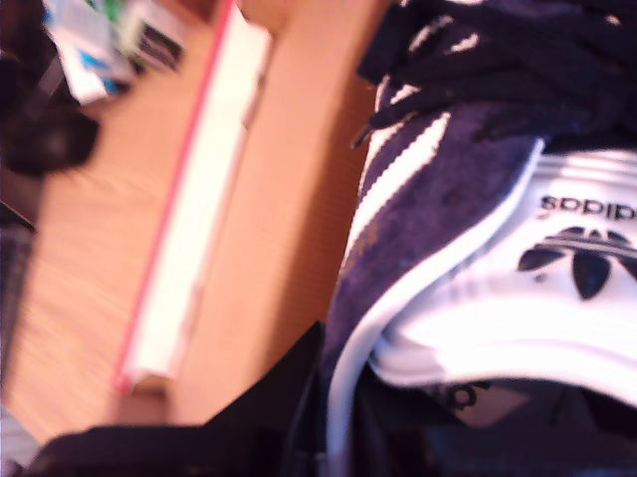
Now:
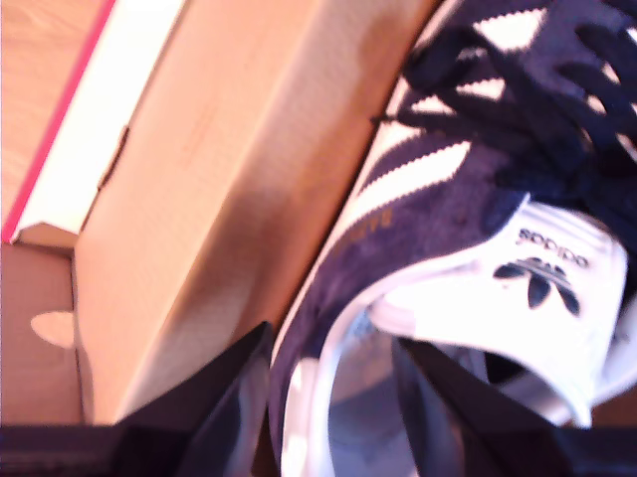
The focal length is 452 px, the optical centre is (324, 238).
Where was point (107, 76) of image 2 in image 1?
[169, 235]
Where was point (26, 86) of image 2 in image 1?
[117, 242]
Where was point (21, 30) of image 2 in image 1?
[110, 198]
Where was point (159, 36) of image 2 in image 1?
[203, 198]
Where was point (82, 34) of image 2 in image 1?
[152, 197]
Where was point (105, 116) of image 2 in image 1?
[170, 265]
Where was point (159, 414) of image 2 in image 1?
on the gripper
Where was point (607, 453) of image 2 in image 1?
on the gripper
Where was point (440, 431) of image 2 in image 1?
on the gripper
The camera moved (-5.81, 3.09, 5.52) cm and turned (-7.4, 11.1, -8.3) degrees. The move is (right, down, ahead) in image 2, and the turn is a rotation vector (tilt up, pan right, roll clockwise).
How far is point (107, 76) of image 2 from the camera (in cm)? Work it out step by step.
In image 1: (169, 235)
Lens distortion: small
Without the rotation = (169, 235) rotated by (7.4, -11.1, 8.3) degrees = (67, 142)
Shift in y = 142 - 76 = 66 px
Pixels from centre = 142 - 238 = -96 px
Depth = (focal length * move down - pixels from centre * move ahead) / shift = (452 * 3.09 - (-96) * 5.52) / 66 = (1396.68 - (-529.92)) / 66 = 1926.6 / 66 = 29.2 cm
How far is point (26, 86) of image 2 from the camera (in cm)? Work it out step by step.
In image 1: (117, 242)
Lens distortion: small
Without the rotation = (117, 242) rotated by (7.4, -11.1, 8.3) degrees = (2, 139)
Shift in y = 139 - 86 = 53 px
Pixels from centre = 139 - 238 = -99 px
Depth = (focal length * move down - pixels from centre * move ahead) / shift = (452 * 3.09 - (-99) * 5.52) / 53 = (1396.68 - (-546.48)) / 53 = 1943.16 / 53 = 36.7 cm
